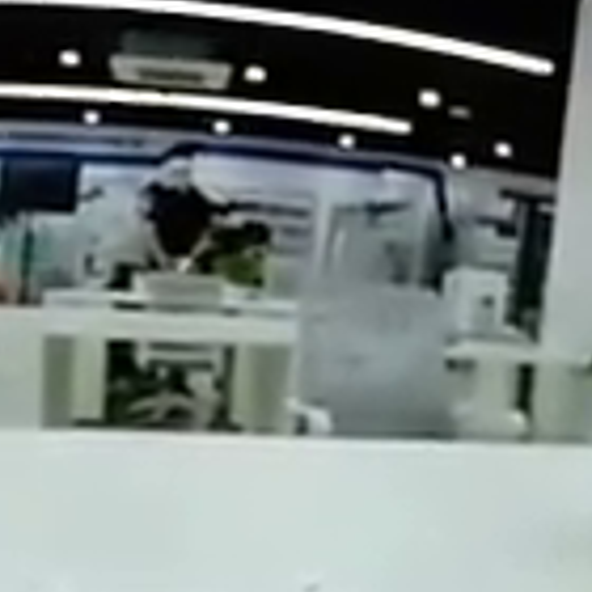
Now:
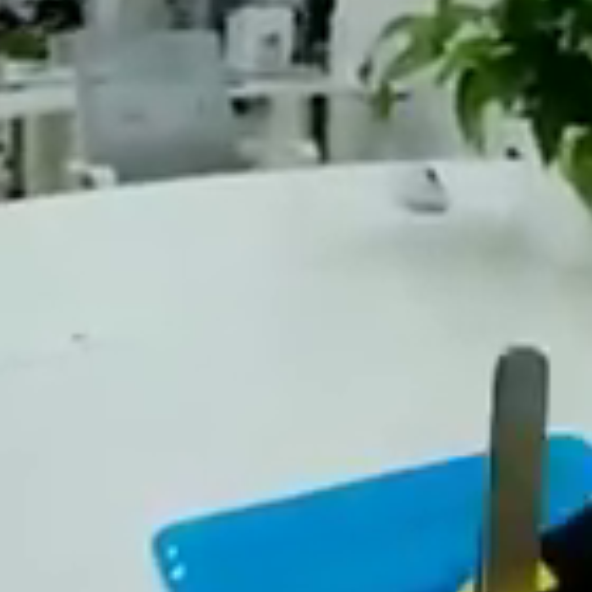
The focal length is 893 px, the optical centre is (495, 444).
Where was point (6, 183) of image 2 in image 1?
[213, 403]
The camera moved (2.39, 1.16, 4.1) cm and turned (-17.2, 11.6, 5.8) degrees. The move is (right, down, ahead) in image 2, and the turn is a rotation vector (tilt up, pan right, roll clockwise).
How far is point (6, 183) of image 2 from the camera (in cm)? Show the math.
Match in image 1: (213, 403)
Lens distortion: too large to triangulate
Depth ≈ 386.5 cm
